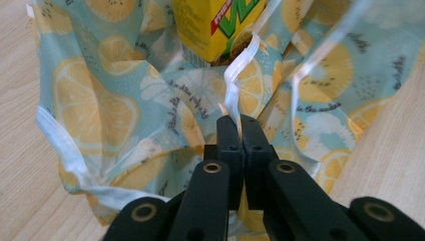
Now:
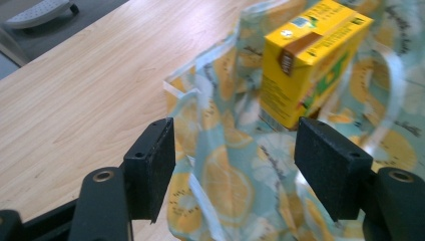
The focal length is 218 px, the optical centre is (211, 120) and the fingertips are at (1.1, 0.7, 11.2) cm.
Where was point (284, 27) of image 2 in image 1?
out of view
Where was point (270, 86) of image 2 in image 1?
[180, 7]
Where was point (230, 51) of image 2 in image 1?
out of view
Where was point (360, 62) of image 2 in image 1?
out of view
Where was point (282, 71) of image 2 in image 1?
out of view
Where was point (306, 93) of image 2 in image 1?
[219, 11]
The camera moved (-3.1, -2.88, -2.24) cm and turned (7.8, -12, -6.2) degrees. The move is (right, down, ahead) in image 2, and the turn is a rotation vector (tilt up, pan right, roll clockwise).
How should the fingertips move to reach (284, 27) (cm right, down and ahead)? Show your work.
Same point in image 1: out of view, so can't triangulate
Depth ≈ 15.1 cm
Right of the camera = (x - centre x) × depth / focal length = (284 - 211) × 15.1 / 218 = 5.1 cm
Down from the camera = (y - centre y) × depth / focal length = (27 - 120) × 15.1 / 218 = -6.4 cm
Offset = (right, down, depth) - fingertips = (5.1, -6.4, 15.1) - (1.1, 0.7, 11.2) = (4.0, -7.1, 3.9) cm
Between the fingers? no
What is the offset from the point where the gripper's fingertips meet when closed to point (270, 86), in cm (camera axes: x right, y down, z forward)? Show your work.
Same point in image 1: (180, 7)
Lens distortion: small
Corrected for the turn = (180, 7) rotated by (-7.8, 12, 6.2) degrees = (236, 42)
Shift in y = 42 - 86 = -44 px
Pixels from centre = 42 - 120 = -78 px
Depth = (focal length × move down - pixels from centre × move ahead) / shift = (218 × (-2.88) - (-78) × (-2.24)) / (-44) = (-627.84 - 174.72) / (-44) = -802.56 / (-44) = 18.2 cm
Right of the camera = (x - centre x) × depth / focal length = (270 - 211) × 18.2 / 218 = 4.9 cm
Down from the camera = (y - centre y) × depth / focal length = (86 - 120) × 18.2 / 218 = -2.8 cm
Offset = (right, down, depth) - fingertips = (4.9, -2.8, 18.2) - (1.1, 0.7, 11.2) = (3.8, -3.5, 7.0) cm
Between the fingers? no
